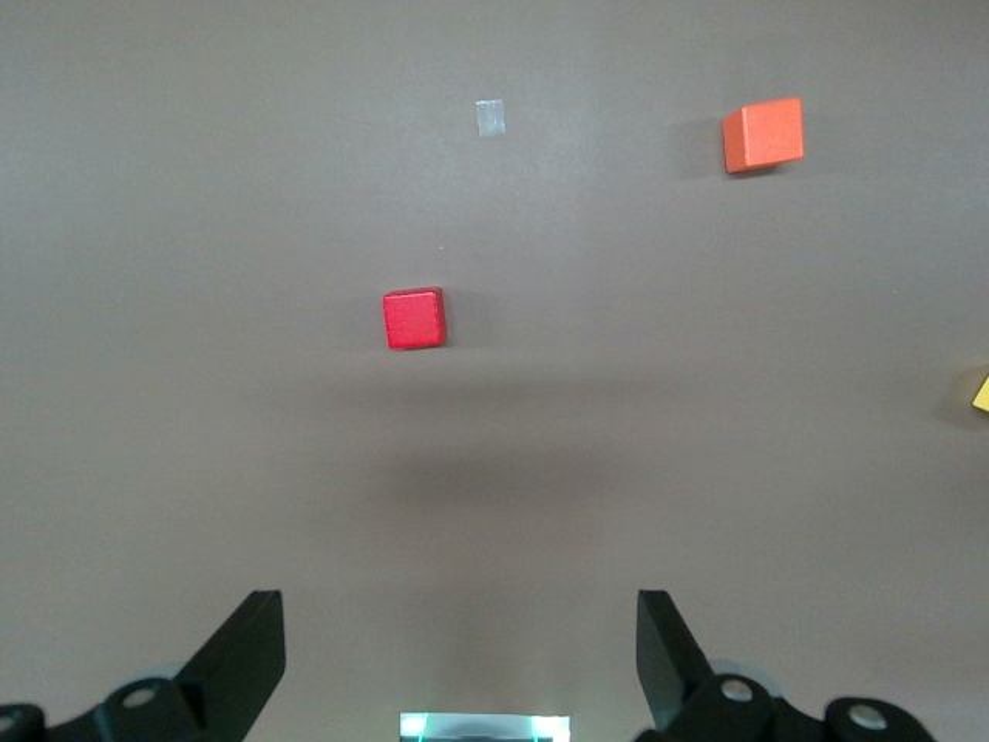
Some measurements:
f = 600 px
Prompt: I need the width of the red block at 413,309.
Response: Around 5.3 cm, I'd say.

